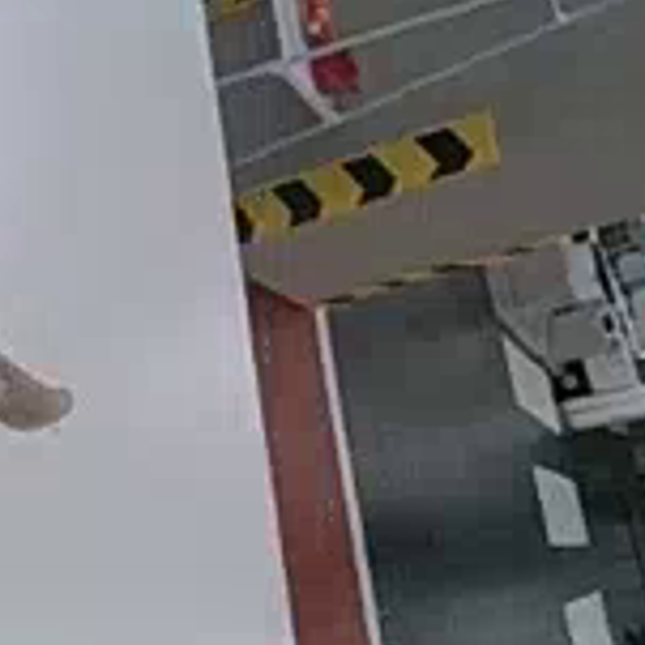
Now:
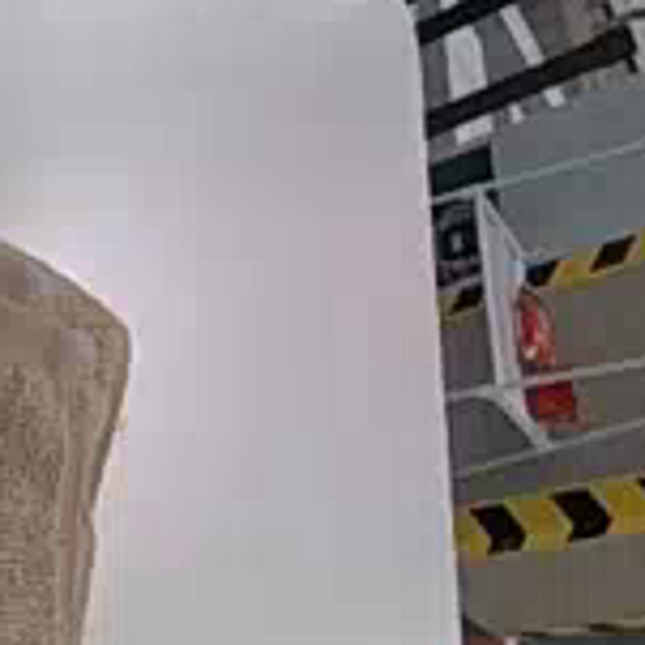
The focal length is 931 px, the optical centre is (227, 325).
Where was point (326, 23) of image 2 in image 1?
out of view
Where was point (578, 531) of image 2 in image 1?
[367, 194]
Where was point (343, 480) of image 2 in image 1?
[111, 42]
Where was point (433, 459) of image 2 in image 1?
[195, 41]
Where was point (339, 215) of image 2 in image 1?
out of view
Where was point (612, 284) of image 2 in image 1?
out of view
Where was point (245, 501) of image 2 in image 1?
[22, 41]
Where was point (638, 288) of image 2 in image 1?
out of view
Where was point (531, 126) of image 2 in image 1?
out of view
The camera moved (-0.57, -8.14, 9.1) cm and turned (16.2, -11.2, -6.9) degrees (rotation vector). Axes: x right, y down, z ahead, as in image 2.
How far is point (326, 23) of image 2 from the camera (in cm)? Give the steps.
In image 1: out of view, so can't triangulate
Depth ≈ 60.3 cm
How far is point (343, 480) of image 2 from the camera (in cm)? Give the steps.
In image 1: (111, 42)
Lens distortion: small
With the camera's turn undone = (111, 42) rotated by (-16.2, 11.2, 6.9) degrees = (313, 314)
Parallax in y = 314 - 480 = -166 px
Pixels from centre = 314 - 325 = -11 px
Depth = (focal length · move down - pixels from centre · move ahead) / parallax = (931 · (-8.14) - (-11) · 9.1) / (-166) = (-7578.34 - (-100.1)) / (-166) = -7478.24 / (-166) = 45.0 cm
